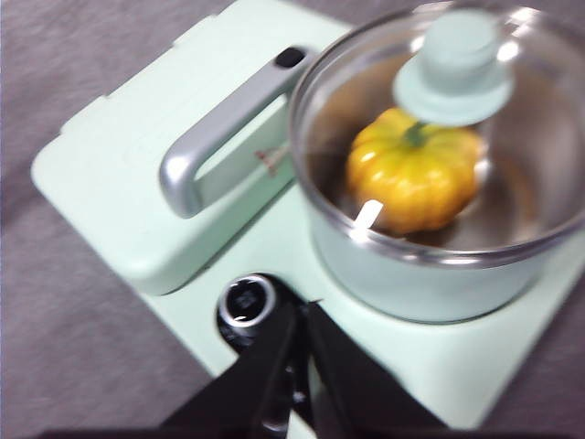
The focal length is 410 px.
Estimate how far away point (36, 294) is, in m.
0.36
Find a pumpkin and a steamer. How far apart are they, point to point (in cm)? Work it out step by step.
Pumpkin: at (417, 175), depth ≈ 23.8 cm
Steamer: at (411, 279), depth ≈ 19.2 cm
Offset in the image plane ≈ 5.6 cm
Depth offset = 23.8 - 19.2 = 4.6 cm
Distance = √(offset in the image plane² + depth offset²) = √(5.6² + 4.6²) = 7.2 cm
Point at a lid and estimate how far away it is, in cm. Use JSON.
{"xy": [455, 68], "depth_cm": 16.8}
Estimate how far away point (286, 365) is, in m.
0.10
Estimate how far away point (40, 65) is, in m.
0.55
